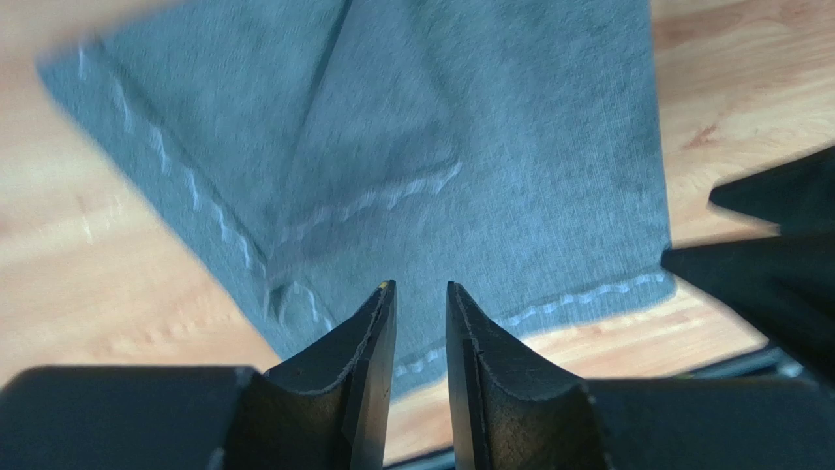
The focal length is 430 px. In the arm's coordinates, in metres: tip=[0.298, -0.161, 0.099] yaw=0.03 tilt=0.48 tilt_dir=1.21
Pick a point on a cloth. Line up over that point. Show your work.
Cloth: pixel (361, 142)
Where the gripper would land: (390, 204)
Gap right in the image ≈ -0.014 m
Gap up in the image ≈ 0.034 m
Image right, in the arm's axes = (cos(yaw), sin(yaw)) = (cos(0.03), sin(0.03)) = (1.000, 0.030)
Image up, in the arm's axes = (-sin(yaw), cos(yaw)) = (-0.030, 1.000)
Move = gap right × image right + gap up × image up = -0.014 × (1.000, 0.030) + 0.034 × (-0.030, 1.000) = (-0.015, 0.034) m
Goal = tip + move = (0.298, -0.161) + (-0.015, 0.034) = (0.283, -0.127) m
Distance to move = √((-0.015)² + 0.034²) = 0.037 m
Lined up already (within 0.02 m)? 0.037 ≥ 0.02, so no
